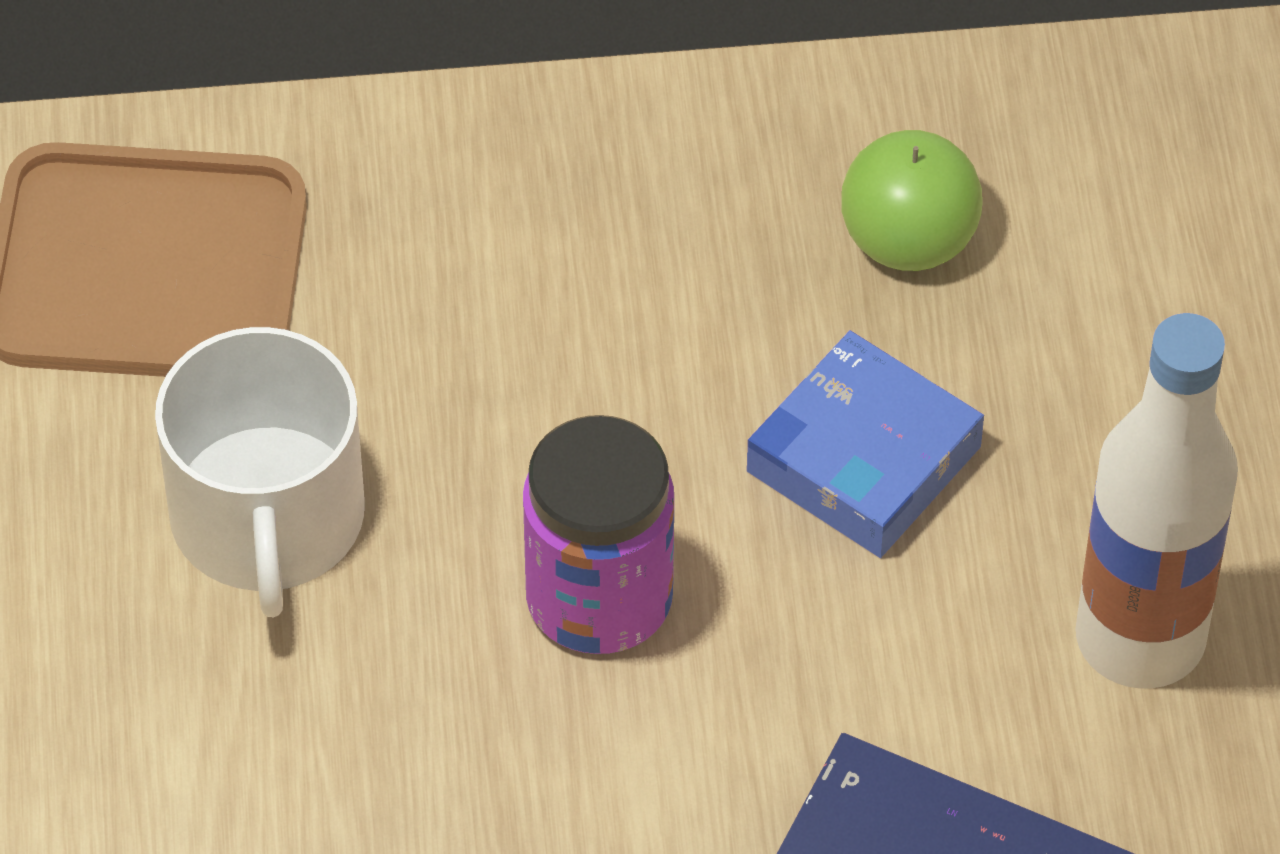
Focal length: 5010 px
The photo places the tray @ (142, 253) at a depth of 2.40 m.
In camera coordinates, the spot at (54, 88) has a depth of 3.55 m.
From where the picture was taken, the bottle @ (1160, 517) is about 2.15 m away.
The camera is separated from the jar @ (599, 534) by 2.19 m.
The mug @ (261, 460) appears at a camera distance of 2.33 m.
Measured point to point, the bottle @ (1160, 517) and the mug @ (261, 460) are 0.44 m apart.
The estimated depth of the spot at (219, 403) from the camera is 2.31 m.
The camera's distance to the spot at (63, 227) comes out to 2.41 m.
